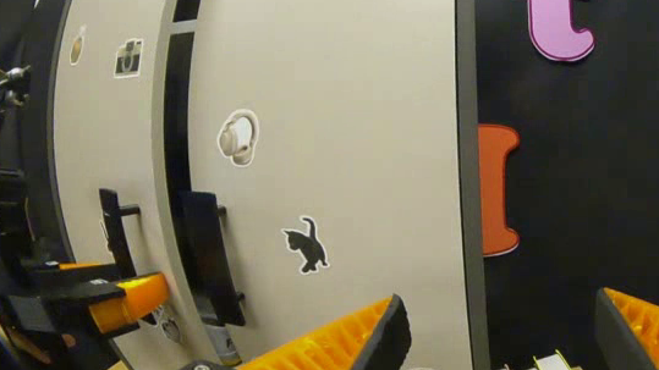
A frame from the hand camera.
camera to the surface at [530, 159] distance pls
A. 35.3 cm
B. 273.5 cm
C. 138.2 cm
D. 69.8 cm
D.

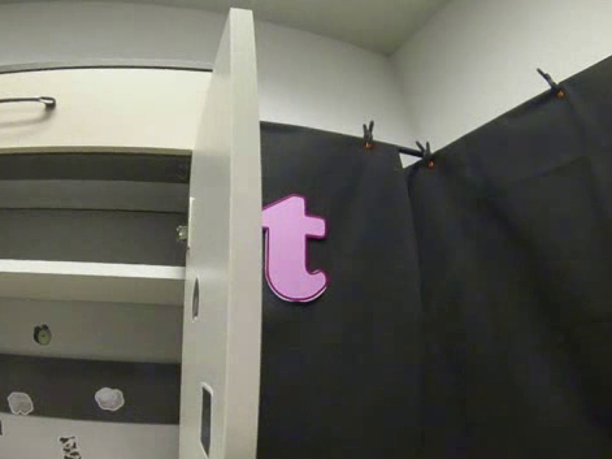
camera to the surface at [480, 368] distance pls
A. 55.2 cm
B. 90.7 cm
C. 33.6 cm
B.

